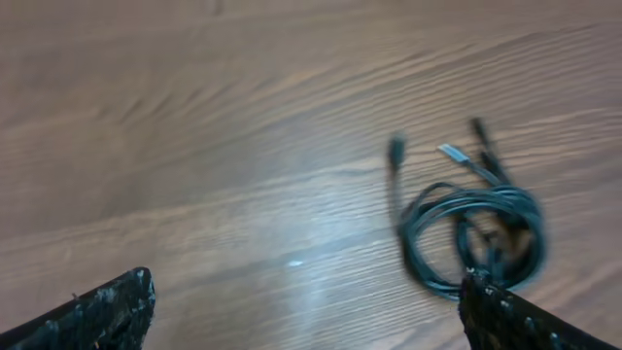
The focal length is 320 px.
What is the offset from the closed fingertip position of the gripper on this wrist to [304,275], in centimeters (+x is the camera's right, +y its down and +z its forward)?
(-0.5, 5.6, 18.8)

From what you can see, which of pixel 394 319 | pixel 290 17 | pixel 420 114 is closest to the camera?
pixel 394 319

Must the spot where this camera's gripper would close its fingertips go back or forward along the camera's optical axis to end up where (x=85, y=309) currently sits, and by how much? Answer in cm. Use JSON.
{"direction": "back", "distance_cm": 2.9}

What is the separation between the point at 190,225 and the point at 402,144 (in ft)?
0.733

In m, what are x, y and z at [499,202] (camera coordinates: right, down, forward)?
(0.178, 0.026, 0.298)

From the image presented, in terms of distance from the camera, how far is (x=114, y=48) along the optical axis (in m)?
0.349

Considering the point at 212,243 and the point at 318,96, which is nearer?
the point at 212,243

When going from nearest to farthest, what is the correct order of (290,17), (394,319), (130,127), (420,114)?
(394,319) < (130,127) < (420,114) < (290,17)

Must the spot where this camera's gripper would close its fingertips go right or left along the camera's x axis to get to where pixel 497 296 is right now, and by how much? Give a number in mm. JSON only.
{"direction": "right", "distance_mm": 48}

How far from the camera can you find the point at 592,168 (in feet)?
1.153

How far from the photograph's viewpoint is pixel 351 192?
1.034 feet

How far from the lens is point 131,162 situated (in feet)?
1.000

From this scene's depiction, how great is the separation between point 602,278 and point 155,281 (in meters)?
0.423

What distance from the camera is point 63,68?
0.334m

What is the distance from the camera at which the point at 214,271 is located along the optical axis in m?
0.278

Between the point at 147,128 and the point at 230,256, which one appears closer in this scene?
the point at 230,256

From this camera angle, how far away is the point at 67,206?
0.285 meters

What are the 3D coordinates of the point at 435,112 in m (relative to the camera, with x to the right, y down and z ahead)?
(0.141, -0.072, 0.358)

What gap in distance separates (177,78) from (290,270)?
0.777 ft

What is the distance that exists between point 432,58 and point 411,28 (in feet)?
0.165

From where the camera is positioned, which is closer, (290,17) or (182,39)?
(182,39)

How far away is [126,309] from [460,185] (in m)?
0.322

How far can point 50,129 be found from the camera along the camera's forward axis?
0.309 meters

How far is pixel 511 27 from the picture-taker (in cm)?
41.5

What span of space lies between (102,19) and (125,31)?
0.107 ft

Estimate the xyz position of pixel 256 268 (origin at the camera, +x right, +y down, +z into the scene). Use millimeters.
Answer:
(-50, 83, 282)

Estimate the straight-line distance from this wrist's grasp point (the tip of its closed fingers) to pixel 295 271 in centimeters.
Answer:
19.6
